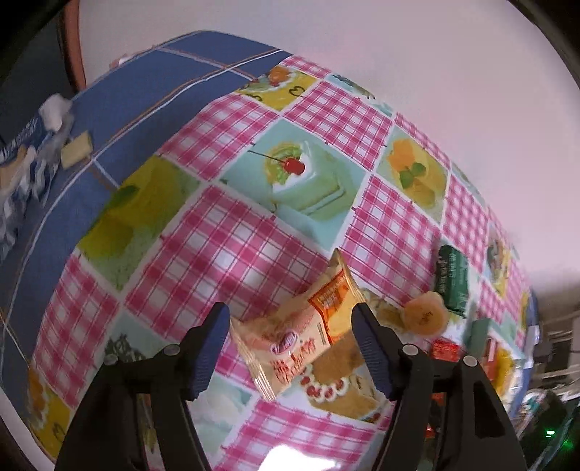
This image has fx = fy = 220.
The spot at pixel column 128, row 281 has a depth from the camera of 13.6 cm.
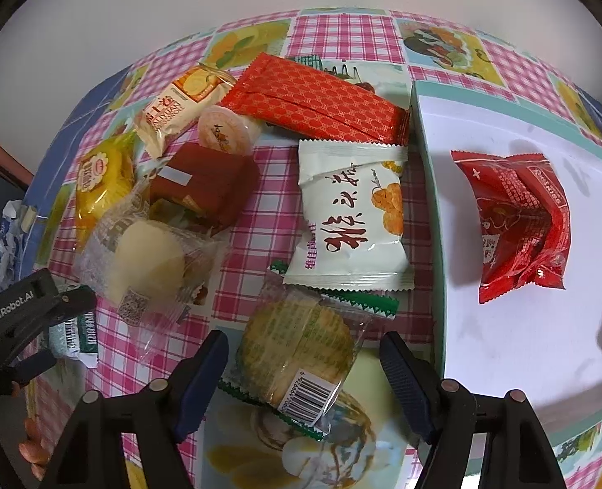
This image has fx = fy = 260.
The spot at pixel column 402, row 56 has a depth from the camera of 19.6 cm.
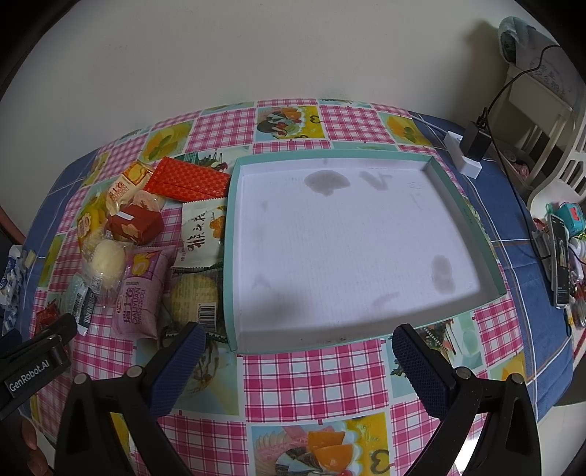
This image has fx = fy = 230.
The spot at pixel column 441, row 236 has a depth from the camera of 23.9 cm.
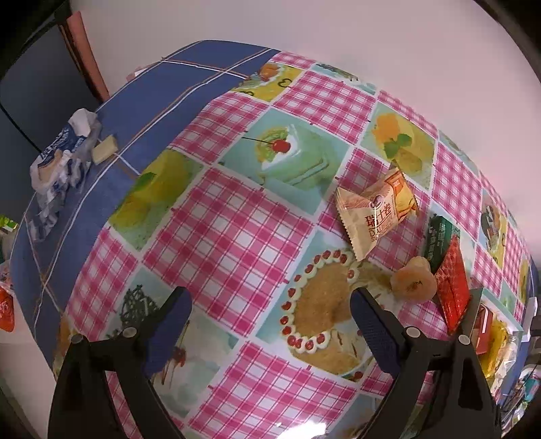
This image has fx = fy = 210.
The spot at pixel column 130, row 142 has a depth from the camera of 22.1 cm.
